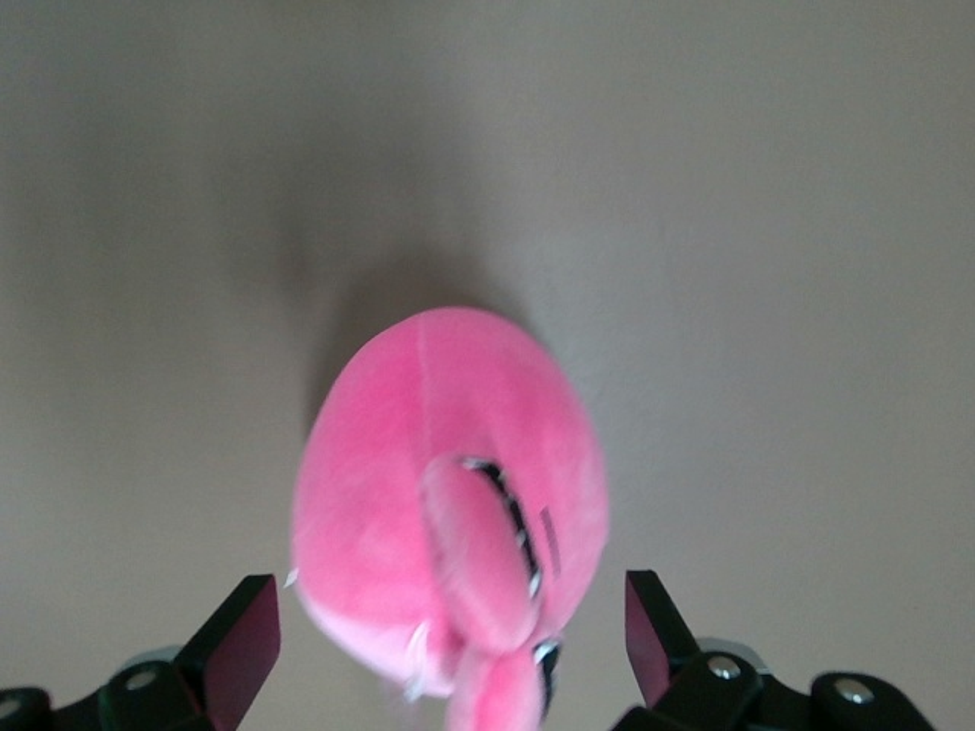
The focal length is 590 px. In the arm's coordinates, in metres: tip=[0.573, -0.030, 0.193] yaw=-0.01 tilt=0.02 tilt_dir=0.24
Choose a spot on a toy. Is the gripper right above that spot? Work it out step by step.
Toy: pixel (442, 488)
Spot straight below the gripper: (454, 557)
Gap right in the picture ≈ -0.003 m
Gap up in the picture ≈ 0.018 m
Picture right, in the arm's axes = (cos(yaw), sin(yaw)) = (cos(-0.01), sin(-0.01)) = (1.000, -0.010)
Picture up, in the arm's axes = (-sin(yaw), cos(yaw)) = (0.010, 1.000)
Move = gap right * picture right + gap up * picture up = -0.003 * (1.000, -0.010) + 0.018 * (0.010, 1.000) = (-0.003, 0.018) m
New position = tip + move = (0.573, -0.030) + (-0.003, 0.018) = (0.570, -0.012) m
Distance to move = sqrt((-0.003)^2 + 0.018^2) = 0.018 m
Lined up (within 0.02 m)? 0.018 < 0.02, so yes
